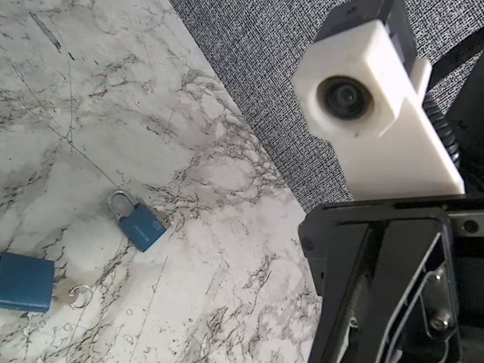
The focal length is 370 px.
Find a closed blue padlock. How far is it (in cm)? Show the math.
Pixel: (142, 231)
Edges: (112, 192), (155, 241)
Apparent size = √((155 - 112)² + (241 - 192)²) = 65 px
Actual size ≈ 6.5 cm
Distance from the camera = focal length × actual size / apparent size = 370 × 6.5 / 65 = 37.0 cm
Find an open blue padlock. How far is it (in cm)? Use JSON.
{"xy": [22, 284], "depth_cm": 26.2}
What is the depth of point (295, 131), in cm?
70.0
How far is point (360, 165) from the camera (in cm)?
17.0
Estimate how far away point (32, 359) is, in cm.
25.8
